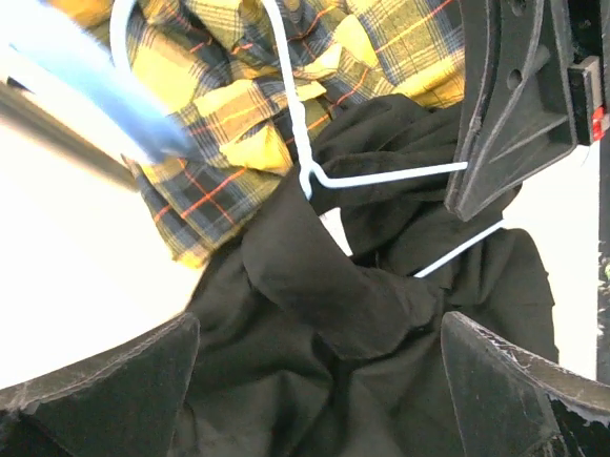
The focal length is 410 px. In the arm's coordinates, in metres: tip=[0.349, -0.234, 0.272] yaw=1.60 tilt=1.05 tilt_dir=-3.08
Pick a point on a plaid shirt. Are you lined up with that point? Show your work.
Plaid shirt: at (242, 105)
Going straight down, the gripper lands at: (343, 337)
Offset right in the picture: about -0.082 m
Offset up in the picture: about 0.190 m
Picture right, in the arm's axes = (cos(yaw), sin(yaw)) = (cos(1.60), sin(1.60)) = (-0.029, 1.000)
Picture up, in the arm's axes = (-sin(yaw), cos(yaw)) = (-1.000, -0.029)
Move = offset right * picture right + offset up * picture up = -0.082 * (-0.029, 1.000) + 0.190 * (-1.000, -0.029) = (-0.188, -0.088) m
New position = tip + move = (0.349, -0.234) + (-0.188, -0.088) = (0.161, -0.322) m
Distance to move = sqrt((-0.188)^2 + (-0.088)^2) = 0.208 m
Lined up (within 0.02 m)? 0.208 >= 0.02, so no
